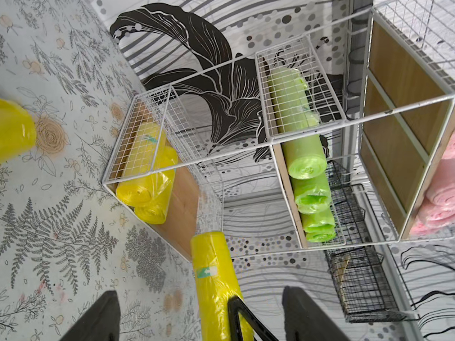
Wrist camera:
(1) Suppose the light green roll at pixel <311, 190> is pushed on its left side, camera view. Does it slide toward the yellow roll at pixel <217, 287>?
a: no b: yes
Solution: a: no
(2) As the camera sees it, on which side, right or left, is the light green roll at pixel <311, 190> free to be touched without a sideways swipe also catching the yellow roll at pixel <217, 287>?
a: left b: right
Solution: b: right
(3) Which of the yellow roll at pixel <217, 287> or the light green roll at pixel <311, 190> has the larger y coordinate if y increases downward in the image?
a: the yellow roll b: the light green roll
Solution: a: the yellow roll
